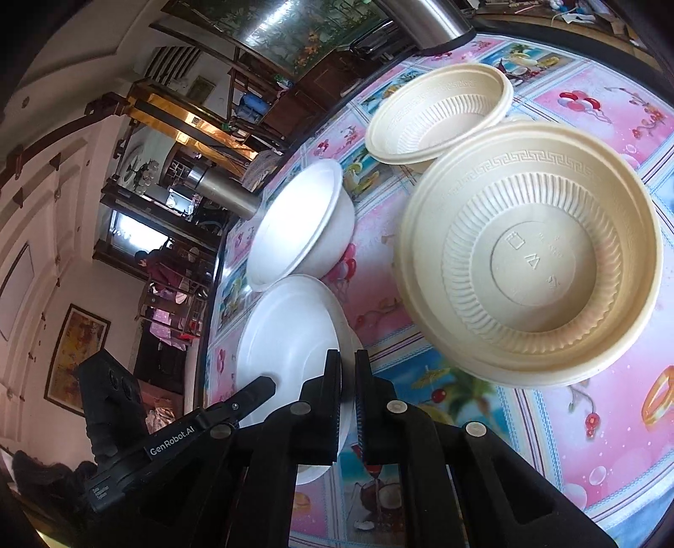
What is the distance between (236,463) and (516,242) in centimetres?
17.8

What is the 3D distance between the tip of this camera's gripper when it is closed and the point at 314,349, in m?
0.066

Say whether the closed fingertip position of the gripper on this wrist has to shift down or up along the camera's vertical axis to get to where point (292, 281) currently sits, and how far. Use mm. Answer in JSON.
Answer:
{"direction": "up", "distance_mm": 42}

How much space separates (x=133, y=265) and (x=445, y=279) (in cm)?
573.9

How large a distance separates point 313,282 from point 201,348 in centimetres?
48.0

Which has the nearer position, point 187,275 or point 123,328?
point 187,275

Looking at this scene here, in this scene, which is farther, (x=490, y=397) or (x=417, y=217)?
(x=417, y=217)

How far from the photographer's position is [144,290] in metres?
1.883

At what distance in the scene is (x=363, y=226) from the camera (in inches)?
9.70

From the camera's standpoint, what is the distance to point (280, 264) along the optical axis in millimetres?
284

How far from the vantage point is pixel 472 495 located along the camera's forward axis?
0.148 ft

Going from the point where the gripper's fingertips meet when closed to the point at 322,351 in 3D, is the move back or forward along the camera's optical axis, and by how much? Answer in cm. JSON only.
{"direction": "forward", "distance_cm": 5.3}

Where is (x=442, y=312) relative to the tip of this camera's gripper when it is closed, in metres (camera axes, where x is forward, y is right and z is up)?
(-0.006, 0.049, 0.025)

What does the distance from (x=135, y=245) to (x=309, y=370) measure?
5434 mm

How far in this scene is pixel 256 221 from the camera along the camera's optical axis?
52.9 cm

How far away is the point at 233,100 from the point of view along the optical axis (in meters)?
2.543

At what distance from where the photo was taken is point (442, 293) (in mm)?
138

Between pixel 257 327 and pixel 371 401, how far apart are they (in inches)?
5.29

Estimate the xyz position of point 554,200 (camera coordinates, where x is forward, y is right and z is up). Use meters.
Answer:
(0.115, 0.133, 0.056)

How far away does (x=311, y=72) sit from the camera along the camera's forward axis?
83.81 inches

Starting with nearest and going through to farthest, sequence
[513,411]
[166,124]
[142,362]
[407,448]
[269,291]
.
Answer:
[407,448], [513,411], [269,291], [166,124], [142,362]

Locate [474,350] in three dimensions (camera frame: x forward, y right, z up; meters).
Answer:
(0.102, 0.058, -0.026)

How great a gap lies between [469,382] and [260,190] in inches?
25.38

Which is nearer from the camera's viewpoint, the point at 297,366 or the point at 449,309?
the point at 449,309

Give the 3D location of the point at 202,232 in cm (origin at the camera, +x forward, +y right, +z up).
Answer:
(386.0, -239.5, 97.0)

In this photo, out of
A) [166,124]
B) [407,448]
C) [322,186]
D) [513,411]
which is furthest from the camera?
[166,124]

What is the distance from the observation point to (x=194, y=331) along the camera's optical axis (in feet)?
7.793
